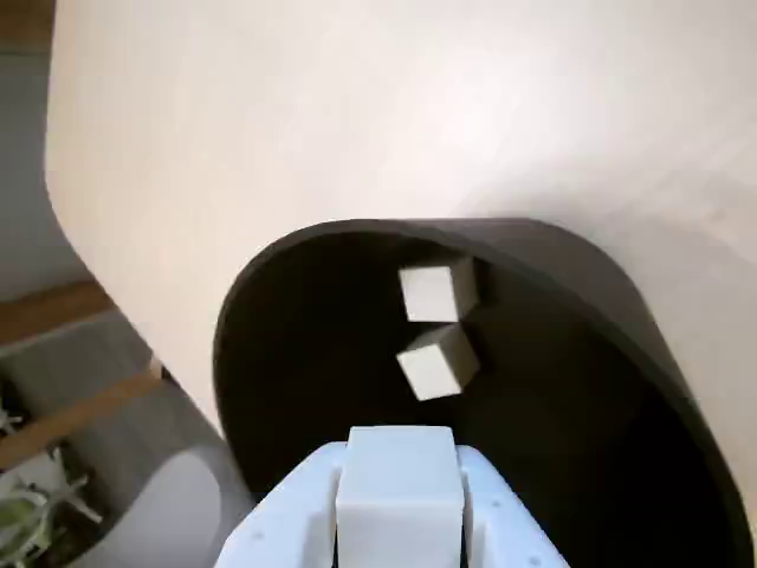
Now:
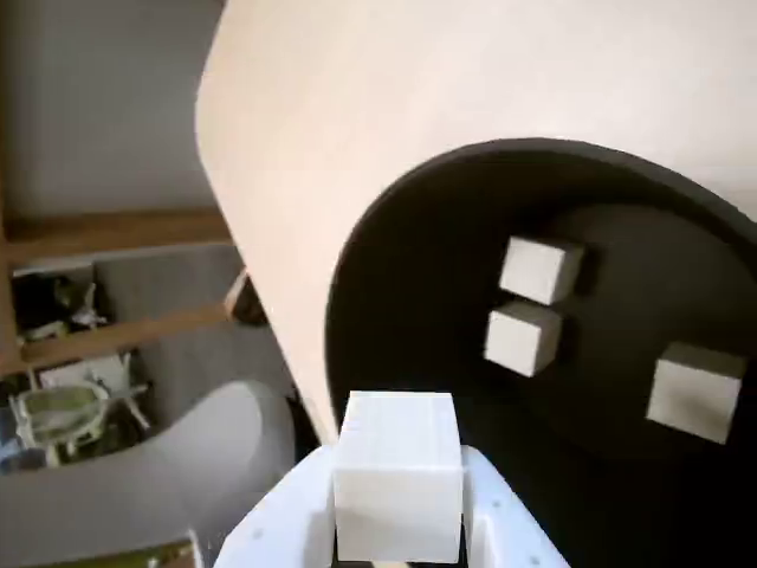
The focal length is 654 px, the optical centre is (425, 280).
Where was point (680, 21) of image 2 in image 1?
[511, 19]
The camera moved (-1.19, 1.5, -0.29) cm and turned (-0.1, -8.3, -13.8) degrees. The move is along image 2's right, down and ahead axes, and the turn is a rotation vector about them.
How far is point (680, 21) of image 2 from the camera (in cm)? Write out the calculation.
Match in image 1: (511, 19)
Lens distortion: too large to triangulate
Depth by eye ≈ 18.0 cm
